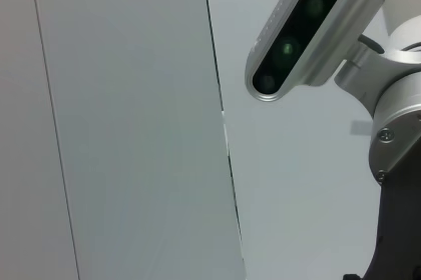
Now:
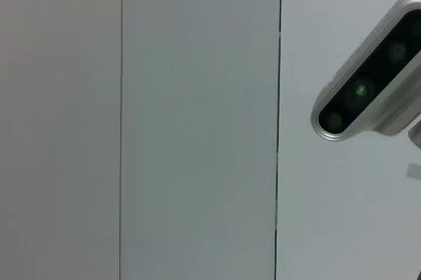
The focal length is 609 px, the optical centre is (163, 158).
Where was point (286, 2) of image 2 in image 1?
out of view
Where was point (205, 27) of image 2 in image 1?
[135, 11]
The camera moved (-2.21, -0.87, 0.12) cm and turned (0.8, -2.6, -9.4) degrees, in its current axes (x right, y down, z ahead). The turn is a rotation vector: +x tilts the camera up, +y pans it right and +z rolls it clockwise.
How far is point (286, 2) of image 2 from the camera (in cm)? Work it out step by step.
Match in image 1: out of view, so can't triangulate
Estimated depth ≈ 87.1 cm
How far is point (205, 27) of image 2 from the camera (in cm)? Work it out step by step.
Match in image 1: (135, 11)
Lens distortion: small
Corrected for the turn = (135, 11) rotated by (-0.8, 2.6, 9.4) degrees = (186, 20)
Shift in x = 186 - 205 = -19 px
Pixels from centre = 186 - 163 = 23 px
Depth = (focal length · move right - pixels from centre · move ahead) / shift = (609 · (-2.21) - 23 · 0.12) / (-19) = (-1345.89 - 2.76) / (-19) = -1348.65 / (-19) = 71.0 cm
